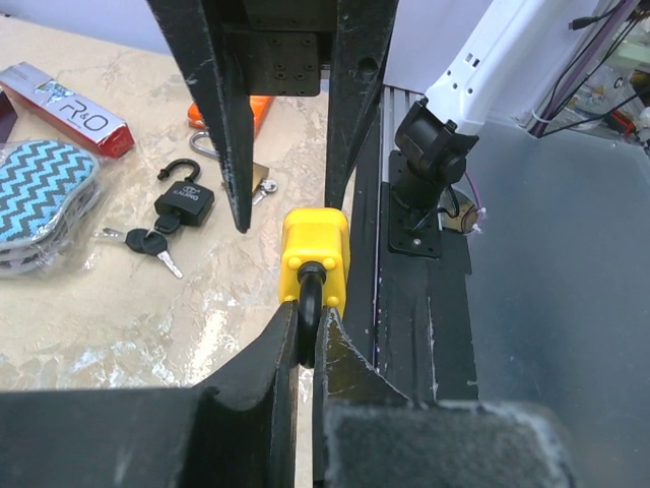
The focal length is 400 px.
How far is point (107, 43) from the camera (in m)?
0.675
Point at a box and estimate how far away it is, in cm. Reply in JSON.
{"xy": [88, 124], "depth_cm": 49.2}
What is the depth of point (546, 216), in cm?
61.2
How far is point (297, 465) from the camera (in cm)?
10.7
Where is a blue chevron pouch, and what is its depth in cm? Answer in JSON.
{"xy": [48, 177], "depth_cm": 41.3}
